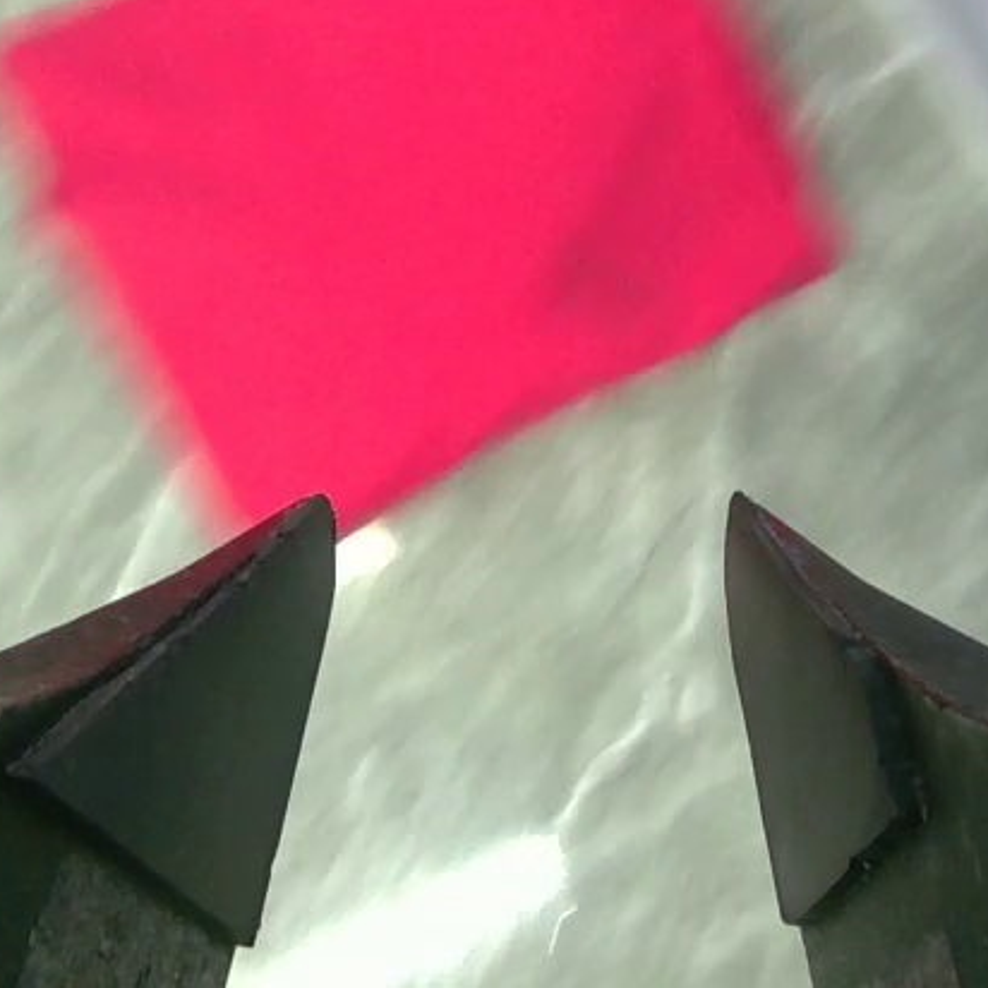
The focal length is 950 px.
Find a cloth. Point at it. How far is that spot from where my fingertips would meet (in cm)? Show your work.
Where the fingertips would meet: pixel (525, 525), depth ≈ 14.9 cm
Cloth: pixel (420, 161), depth ≈ 29.9 cm
Forward = object depth − fingertip depth = 29.9 − 14.9 = 15.0 cm
Right of the fingertips ≈ -3.9 cm
Down from the fingertips ≈ -9.6 cm
Total distance = √(forward² + right² + down²) = √(15.0² + (-3.9)² + (-9.6)²) = 18.2 cm
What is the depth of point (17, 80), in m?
0.326
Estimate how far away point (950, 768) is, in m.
0.063
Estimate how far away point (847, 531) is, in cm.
32.7
